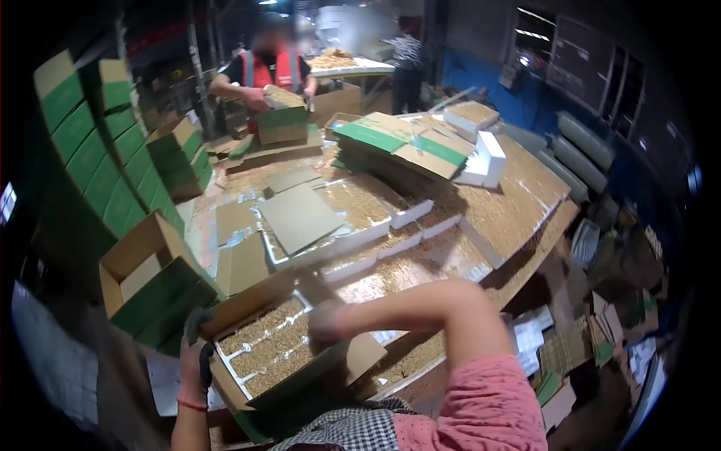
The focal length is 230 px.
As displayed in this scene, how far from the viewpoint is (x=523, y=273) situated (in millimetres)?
771

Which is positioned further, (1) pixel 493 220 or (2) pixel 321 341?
(1) pixel 493 220

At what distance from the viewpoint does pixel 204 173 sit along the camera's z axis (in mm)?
1009

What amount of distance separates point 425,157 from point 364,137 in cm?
21.3

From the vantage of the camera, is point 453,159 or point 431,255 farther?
point 431,255

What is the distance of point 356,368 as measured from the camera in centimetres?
48.2

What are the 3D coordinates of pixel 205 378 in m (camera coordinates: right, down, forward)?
(-0.242, 0.261, 0.259)

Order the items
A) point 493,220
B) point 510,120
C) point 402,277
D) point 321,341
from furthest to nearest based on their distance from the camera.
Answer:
point 510,120, point 493,220, point 402,277, point 321,341

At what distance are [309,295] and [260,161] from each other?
2.896ft

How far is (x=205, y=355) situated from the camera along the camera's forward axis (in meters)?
0.28

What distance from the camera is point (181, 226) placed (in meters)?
0.82

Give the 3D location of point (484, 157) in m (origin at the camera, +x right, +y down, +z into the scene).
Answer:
(0.616, -0.295, 0.900)

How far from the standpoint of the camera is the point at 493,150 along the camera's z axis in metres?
0.82

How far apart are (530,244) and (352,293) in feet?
3.09

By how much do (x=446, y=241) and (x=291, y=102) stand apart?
949mm

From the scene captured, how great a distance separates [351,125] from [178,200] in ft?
2.74

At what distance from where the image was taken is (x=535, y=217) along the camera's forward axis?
2.709 ft

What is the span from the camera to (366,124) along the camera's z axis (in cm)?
79.3

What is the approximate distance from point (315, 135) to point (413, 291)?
1.10 m

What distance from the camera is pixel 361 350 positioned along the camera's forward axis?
0.52m

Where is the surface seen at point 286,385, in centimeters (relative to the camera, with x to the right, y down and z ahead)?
(-14.8, 37.5, 41.7)

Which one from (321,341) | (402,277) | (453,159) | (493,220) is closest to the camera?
(321,341)

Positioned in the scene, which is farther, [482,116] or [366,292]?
[482,116]
